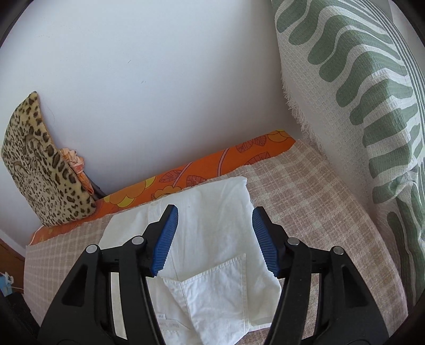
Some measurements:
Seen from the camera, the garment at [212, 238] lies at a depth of fifteen centimetres.
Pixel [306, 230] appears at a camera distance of sixteen centimetres.
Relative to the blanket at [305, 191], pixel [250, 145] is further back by ten centimetres.
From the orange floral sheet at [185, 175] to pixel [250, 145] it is thirteen centimetres.
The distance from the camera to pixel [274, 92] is thirty-three centimetres.
